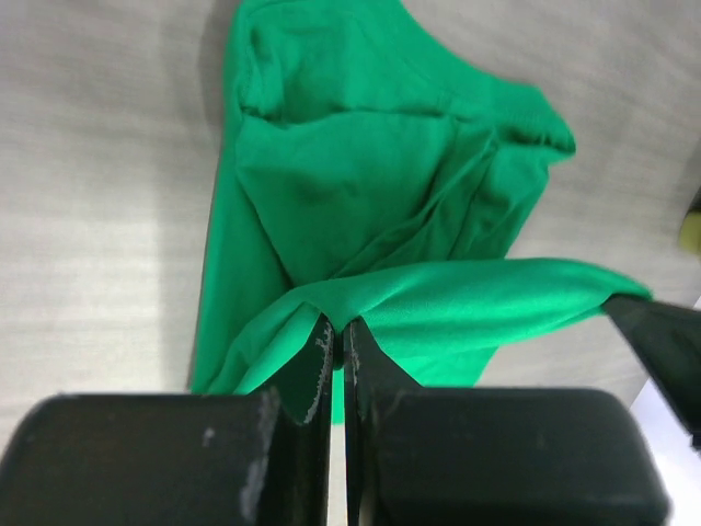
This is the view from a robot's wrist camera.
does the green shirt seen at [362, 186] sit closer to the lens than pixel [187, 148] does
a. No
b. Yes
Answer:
a. No
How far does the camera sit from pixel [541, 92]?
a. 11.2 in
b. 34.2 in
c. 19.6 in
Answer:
a. 11.2 in
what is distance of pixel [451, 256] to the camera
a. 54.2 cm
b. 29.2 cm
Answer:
b. 29.2 cm
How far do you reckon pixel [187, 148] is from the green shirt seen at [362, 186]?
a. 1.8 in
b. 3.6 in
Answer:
b. 3.6 in
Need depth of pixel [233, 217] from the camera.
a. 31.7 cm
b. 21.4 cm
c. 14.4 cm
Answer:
b. 21.4 cm
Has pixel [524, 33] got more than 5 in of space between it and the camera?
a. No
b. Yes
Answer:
b. Yes
